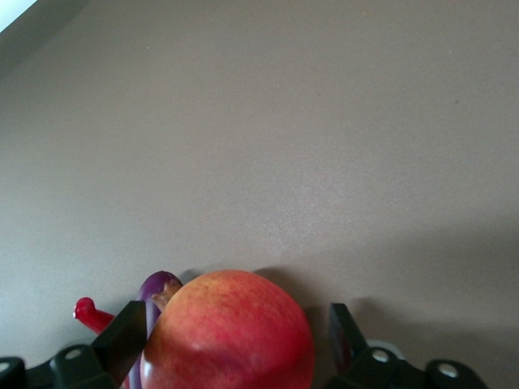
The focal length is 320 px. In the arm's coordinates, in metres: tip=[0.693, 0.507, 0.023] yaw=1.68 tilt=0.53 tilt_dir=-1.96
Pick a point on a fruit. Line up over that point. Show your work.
Fruit: at (231, 332)
Spot straight below the gripper: (240, 309)
Offset right in the picture ~ 0.019 m, after correcting for the viewing angle (in raw pixels, the point is left of the landing spot)
Offset up in the picture ~ 0.001 m
Picture right, in the arm's axes = (cos(yaw), sin(yaw)) = (cos(1.68), sin(1.68)) = (-0.109, 0.994)
Picture up, in the arm's axes = (-sin(yaw), cos(yaw)) = (-0.994, -0.109)
Move = offset right * picture right + offset up * picture up = 0.019 * (-0.109, 0.994) + 0.001 * (-0.994, -0.109) = (-0.003, 0.019) m
Target = tip + move = (0.693, 0.507) + (-0.003, 0.019) = (0.690, 0.526) m
Length of the move = sqrt((-0.003)**2 + 0.019**2) = 0.019 m
Lined up to begin with (within 0.02 m)? 0.019 < 0.02, so yes
